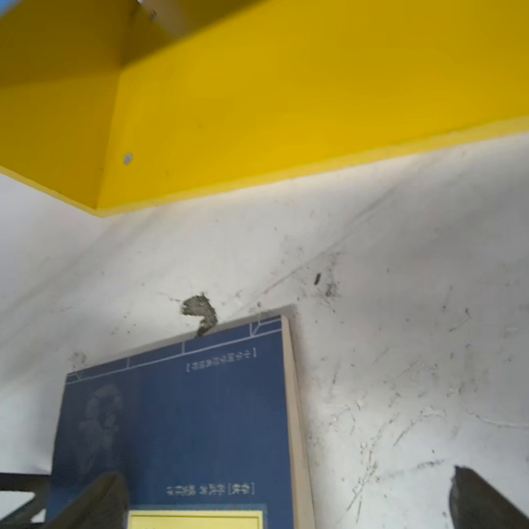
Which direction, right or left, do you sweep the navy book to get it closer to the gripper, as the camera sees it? Right
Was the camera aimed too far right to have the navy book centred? Yes
